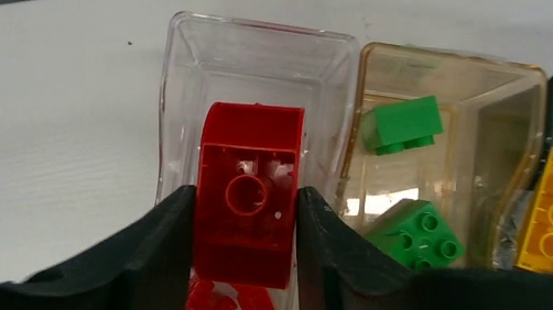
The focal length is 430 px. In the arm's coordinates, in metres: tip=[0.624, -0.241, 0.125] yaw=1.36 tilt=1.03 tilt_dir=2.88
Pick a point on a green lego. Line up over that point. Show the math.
Green lego: at (392, 129)
Spot straight below the gripper: (242, 196)
Offset right in the image ≈ 0.074 m
Offset up in the image ≈ 0.034 m
Image right, in the arm's axes = (cos(yaw), sin(yaw)) = (cos(1.36), sin(1.36)) = (0.209, 0.978)
Image up, in the arm's axes = (-sin(yaw), cos(yaw)) = (-0.978, 0.209)
Move = offset right × image right + offset up × image up = 0.074 × (0.209, 0.978) + 0.034 × (-0.978, 0.209) = (-0.018, 0.079) m
Target = tip + move = (0.624, -0.241) + (-0.018, 0.079) = (0.606, -0.162) m
Distance to move = √((-0.018)² + 0.079²) = 0.081 m
Lined up before moving (within 0.02 m)? 0.081 ≥ 0.02, so no
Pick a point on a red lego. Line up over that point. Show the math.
Red lego: at (251, 141)
Spot straight below the gripper: (242, 196)
Offset right in the image ≈ 0.003 m
Offset up in the image ≈ 0.017 m
Image right, in the arm's axes = (cos(yaw), sin(yaw)) = (cos(1.36), sin(1.36)) = (0.209, 0.978)
Image up, in the arm's axes = (-sin(yaw), cos(yaw)) = (-0.978, 0.209)
Move = offset right × image right + offset up × image up = 0.003 × (0.209, 0.978) + 0.017 × (-0.978, 0.209) = (-0.016, 0.006) m
Target = tip + move = (0.624, -0.241) + (-0.016, 0.006) = (0.608, -0.235) m
Distance to move = √((-0.016)² + 0.006²) = 0.017 m
Lined up before moving (within 0.02 m)? 0.017 < 0.02, so yes
